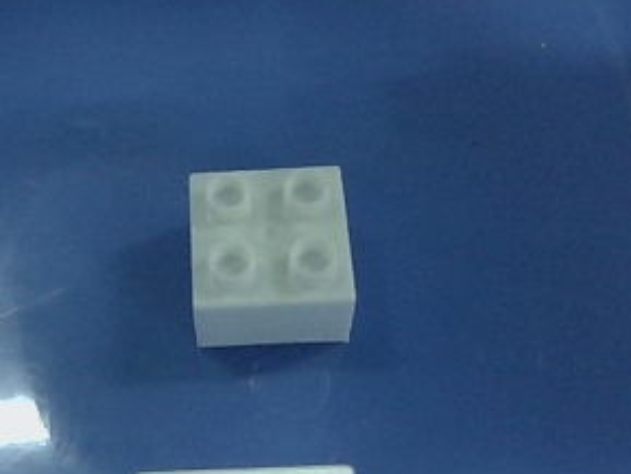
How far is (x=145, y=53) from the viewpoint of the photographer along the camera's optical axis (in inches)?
9.99

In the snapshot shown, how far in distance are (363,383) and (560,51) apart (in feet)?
0.335

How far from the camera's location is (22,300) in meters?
0.217

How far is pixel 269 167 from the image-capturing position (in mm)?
238

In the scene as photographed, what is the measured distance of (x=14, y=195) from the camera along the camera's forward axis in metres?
0.231

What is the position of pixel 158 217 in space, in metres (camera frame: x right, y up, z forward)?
(-0.036, 0.005, 0.230)

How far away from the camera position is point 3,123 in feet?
0.791

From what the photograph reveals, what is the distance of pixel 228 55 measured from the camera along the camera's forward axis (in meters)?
0.254

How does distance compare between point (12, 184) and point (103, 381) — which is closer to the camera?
point (103, 381)

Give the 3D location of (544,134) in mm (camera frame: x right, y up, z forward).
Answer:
(53, 24, 246)

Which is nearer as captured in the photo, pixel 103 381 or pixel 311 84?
pixel 103 381

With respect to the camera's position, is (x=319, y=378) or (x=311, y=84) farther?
(x=311, y=84)

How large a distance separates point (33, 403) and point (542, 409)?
0.103 metres

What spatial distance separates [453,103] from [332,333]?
7.1cm

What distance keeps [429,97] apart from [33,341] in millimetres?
110

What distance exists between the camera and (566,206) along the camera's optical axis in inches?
9.30

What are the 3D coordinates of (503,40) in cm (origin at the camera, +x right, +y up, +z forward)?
(4.6, 4.8, 26.0)

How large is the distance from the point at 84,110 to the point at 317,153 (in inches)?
2.28

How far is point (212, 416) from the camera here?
206 millimetres

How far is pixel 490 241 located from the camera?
230 mm

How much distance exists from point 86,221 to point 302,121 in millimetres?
57
